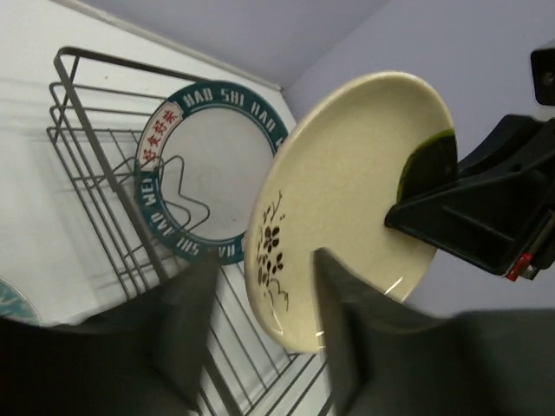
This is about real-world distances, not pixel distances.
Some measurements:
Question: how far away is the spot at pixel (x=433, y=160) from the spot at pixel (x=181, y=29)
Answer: around 63.2 centimeters

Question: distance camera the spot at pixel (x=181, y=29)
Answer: around 65.8 centimeters

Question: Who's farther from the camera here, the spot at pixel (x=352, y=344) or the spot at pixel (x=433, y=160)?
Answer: the spot at pixel (x=433, y=160)

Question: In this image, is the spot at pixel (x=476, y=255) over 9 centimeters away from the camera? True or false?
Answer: true

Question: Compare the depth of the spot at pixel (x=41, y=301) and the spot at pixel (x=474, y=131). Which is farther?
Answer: the spot at pixel (x=474, y=131)

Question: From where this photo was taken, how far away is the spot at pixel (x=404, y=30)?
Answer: around 82.7 centimeters

